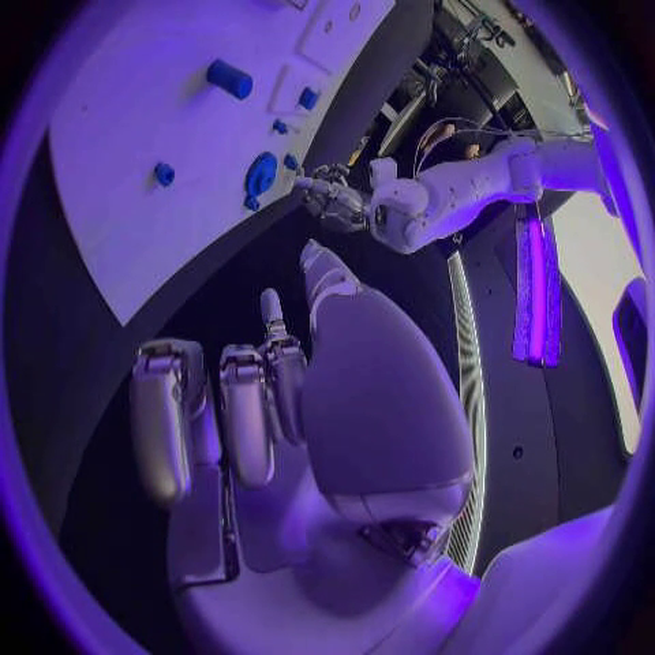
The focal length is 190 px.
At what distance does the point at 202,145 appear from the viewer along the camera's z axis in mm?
114

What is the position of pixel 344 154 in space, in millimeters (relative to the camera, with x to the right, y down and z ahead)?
(76, -479, 530)

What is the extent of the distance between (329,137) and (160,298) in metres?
0.43

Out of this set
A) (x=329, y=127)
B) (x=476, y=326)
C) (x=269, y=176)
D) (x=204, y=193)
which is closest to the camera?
(x=204, y=193)

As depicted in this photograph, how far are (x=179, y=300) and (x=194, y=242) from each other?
0.331 feet

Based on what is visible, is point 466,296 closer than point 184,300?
No

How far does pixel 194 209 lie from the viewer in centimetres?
16.4

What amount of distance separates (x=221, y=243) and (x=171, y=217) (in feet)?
0.49

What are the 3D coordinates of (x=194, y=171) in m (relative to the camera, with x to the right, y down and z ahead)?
(-0.124, -0.121, 0.128)

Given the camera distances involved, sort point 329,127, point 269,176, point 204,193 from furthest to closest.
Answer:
point 329,127 → point 269,176 → point 204,193

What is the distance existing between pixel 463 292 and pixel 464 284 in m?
0.12

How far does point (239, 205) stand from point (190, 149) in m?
0.14

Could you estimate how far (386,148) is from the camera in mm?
1257

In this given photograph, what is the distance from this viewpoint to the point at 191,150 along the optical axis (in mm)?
107

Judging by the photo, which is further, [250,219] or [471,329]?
[471,329]

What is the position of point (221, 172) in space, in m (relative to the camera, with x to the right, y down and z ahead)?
(-0.117, -0.144, 0.166)

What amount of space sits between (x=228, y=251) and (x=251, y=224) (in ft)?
0.22

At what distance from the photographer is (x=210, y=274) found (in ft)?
1.02

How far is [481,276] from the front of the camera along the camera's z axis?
65.19 inches

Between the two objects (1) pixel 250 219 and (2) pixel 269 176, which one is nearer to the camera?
(2) pixel 269 176

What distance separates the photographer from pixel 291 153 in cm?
27.0

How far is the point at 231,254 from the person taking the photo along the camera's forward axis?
344 millimetres

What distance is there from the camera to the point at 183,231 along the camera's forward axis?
0.17m
